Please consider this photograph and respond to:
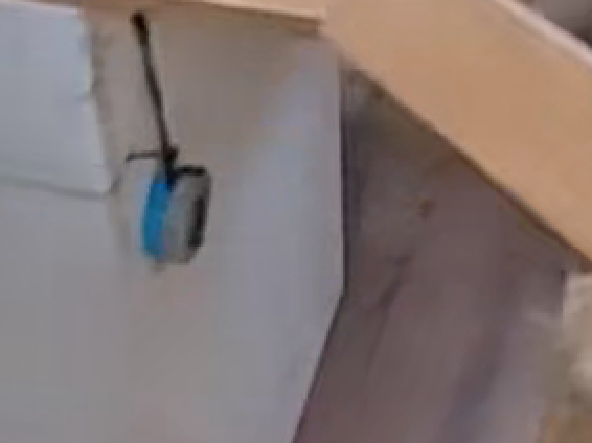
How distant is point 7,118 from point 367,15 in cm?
42.1

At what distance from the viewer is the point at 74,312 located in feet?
3.558

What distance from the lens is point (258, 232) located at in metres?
1.281

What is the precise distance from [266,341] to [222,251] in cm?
20.8

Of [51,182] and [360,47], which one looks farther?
[51,182]

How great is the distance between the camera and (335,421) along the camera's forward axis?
1.658 meters

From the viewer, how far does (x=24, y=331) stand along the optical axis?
1.109 m

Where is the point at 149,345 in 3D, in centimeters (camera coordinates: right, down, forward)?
(-10.4, 8.8, 109.6)

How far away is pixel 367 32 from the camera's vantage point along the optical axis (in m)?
0.565

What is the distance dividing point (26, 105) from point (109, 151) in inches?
2.36

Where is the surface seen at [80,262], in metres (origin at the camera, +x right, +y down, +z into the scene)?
(-0.146, 0.028, 1.042)

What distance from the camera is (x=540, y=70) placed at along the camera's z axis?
0.495m

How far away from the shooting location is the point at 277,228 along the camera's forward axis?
4.421 feet

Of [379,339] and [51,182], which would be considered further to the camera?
[379,339]

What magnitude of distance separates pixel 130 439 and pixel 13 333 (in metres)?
0.117

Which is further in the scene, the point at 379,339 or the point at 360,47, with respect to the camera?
the point at 379,339

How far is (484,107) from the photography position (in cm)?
51.0

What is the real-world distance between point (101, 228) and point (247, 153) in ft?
0.733

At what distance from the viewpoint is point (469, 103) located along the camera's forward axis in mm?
516

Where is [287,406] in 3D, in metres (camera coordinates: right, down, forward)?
(-0.008, 0.176, 1.490)

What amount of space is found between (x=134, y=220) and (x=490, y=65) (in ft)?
1.741

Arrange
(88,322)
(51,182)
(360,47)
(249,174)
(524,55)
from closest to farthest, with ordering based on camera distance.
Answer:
(524,55)
(360,47)
(51,182)
(88,322)
(249,174)

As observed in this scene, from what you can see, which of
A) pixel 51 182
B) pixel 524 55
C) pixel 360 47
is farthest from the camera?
pixel 51 182
